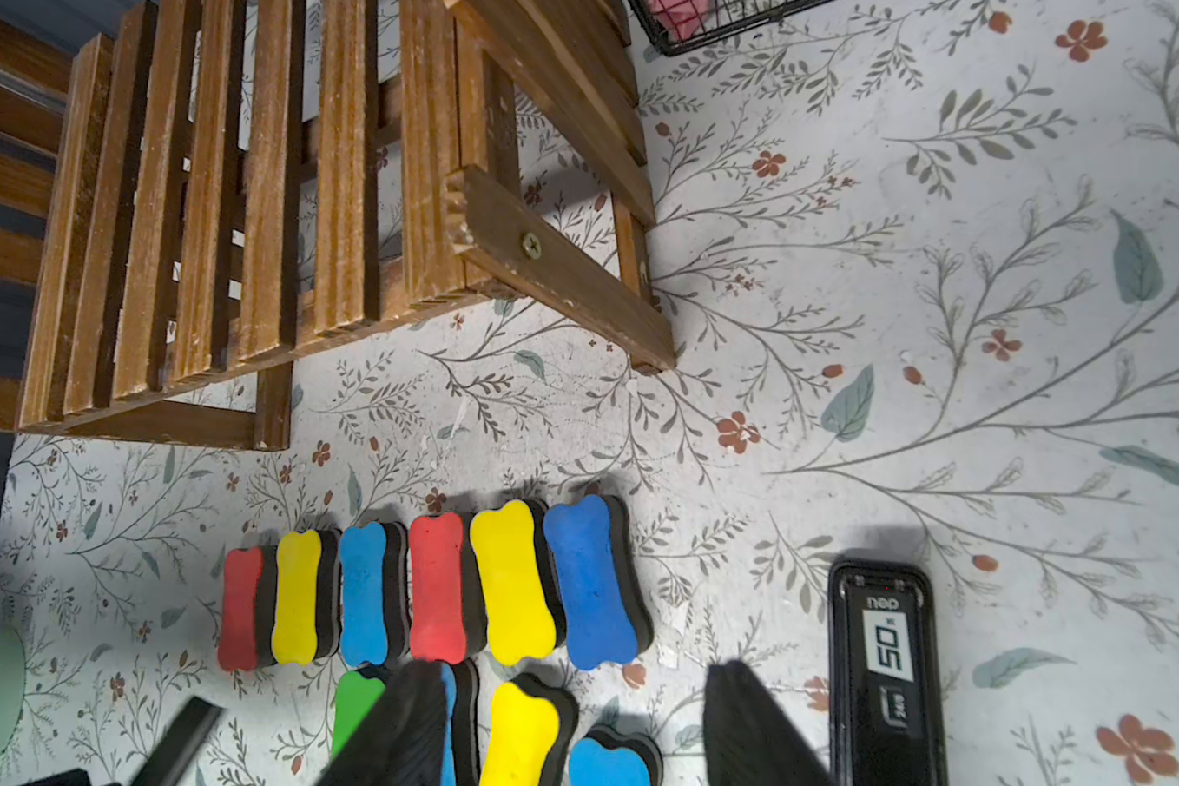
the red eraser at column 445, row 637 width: 3.8 centimetres
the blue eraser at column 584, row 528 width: 3.7 centimetres
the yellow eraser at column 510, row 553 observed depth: 30.0 centimetres
